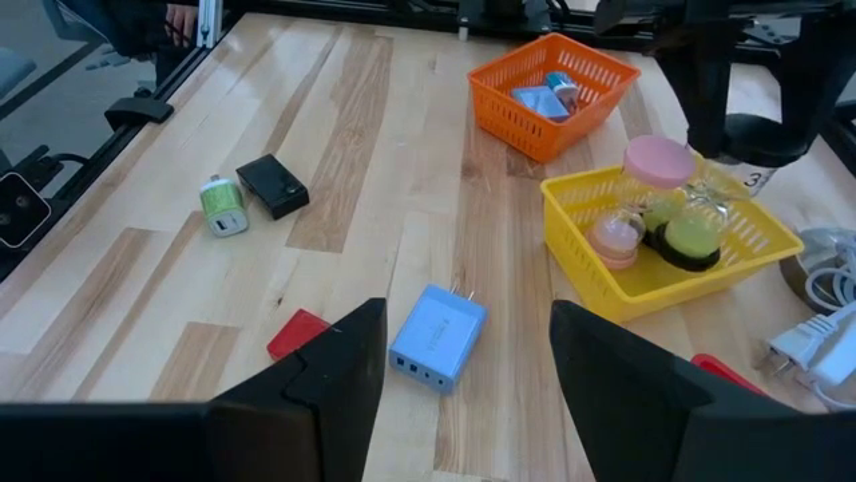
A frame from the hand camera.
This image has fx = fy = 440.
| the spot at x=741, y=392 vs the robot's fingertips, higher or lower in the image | Lower. |
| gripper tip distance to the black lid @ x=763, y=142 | 241mm. |
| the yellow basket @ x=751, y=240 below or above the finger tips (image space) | Above. |
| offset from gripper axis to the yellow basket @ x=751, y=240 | Right by 232mm / down by 56mm. |
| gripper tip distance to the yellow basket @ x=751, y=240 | 317mm. |
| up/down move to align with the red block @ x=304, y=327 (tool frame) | Down by 94mm. |
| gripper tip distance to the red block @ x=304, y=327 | 197mm. |
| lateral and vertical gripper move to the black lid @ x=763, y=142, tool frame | Right by 182mm / up by 23mm. |
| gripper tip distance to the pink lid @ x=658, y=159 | 228mm. |
